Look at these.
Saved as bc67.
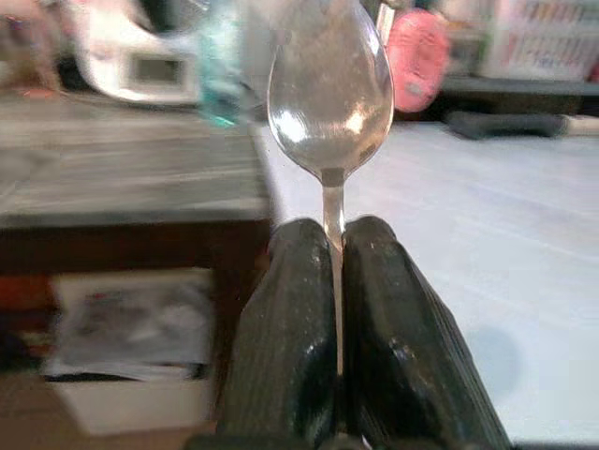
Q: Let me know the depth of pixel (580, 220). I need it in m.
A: 0.375
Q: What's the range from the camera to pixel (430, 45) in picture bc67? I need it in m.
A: 0.596
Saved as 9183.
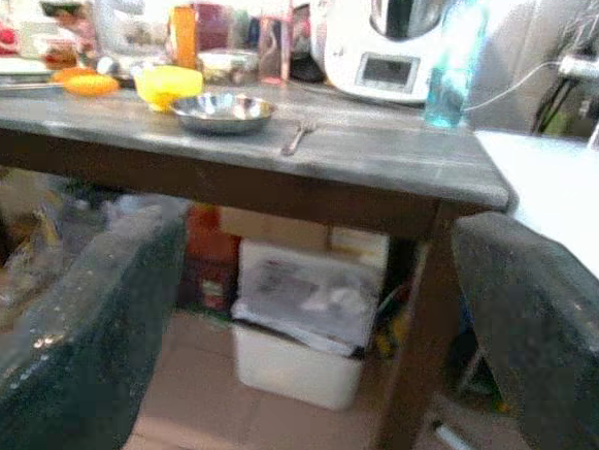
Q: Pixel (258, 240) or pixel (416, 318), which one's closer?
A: pixel (416, 318)
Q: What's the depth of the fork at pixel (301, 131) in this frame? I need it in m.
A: 0.591
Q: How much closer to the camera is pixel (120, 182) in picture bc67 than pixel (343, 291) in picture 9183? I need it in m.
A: 0.591
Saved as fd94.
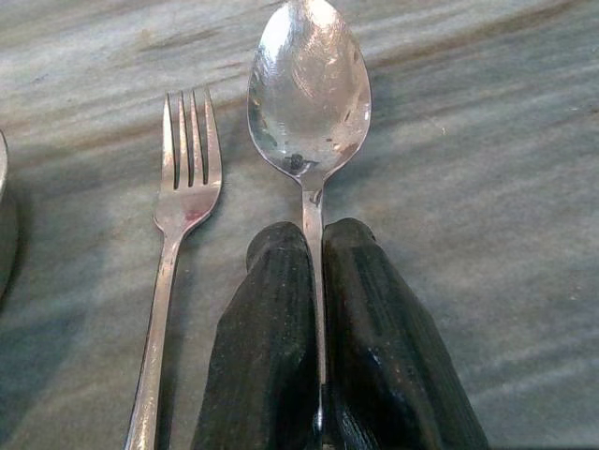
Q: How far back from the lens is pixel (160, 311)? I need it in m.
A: 0.102
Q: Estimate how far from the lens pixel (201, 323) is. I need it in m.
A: 0.100
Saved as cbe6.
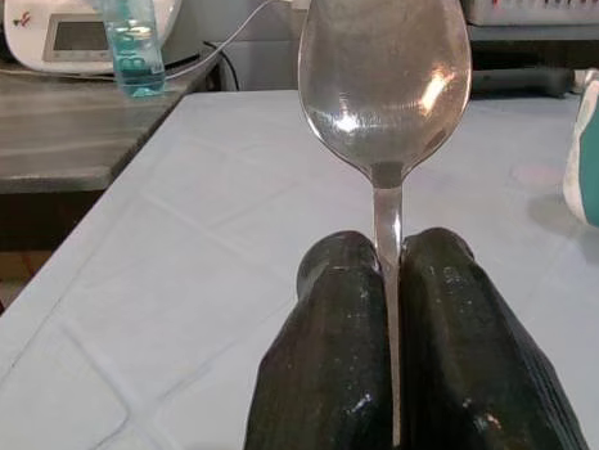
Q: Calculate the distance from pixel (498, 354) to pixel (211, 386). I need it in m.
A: 0.186
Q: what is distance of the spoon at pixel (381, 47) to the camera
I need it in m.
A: 0.119
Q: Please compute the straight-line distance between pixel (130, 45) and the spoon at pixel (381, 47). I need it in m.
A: 0.687
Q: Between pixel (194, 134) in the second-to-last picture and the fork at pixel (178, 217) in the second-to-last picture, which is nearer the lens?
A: fork at pixel (178, 217) in the second-to-last picture
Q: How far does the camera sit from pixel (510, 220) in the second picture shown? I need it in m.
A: 0.093
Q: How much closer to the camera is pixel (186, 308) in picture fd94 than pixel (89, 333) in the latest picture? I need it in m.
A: 0.163
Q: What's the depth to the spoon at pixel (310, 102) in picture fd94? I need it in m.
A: 0.122
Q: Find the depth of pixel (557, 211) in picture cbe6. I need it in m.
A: 0.368
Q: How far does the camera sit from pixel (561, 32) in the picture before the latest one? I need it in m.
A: 0.144
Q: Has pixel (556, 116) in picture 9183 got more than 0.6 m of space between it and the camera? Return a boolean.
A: True
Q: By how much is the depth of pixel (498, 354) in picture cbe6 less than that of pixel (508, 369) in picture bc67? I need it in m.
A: 0.138
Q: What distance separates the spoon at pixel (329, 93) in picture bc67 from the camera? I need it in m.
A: 0.116
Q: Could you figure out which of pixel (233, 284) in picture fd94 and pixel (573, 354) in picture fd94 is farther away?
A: pixel (233, 284) in picture fd94
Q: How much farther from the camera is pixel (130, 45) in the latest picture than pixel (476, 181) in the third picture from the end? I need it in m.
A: 0.242
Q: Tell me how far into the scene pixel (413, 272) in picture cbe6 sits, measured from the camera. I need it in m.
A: 0.081
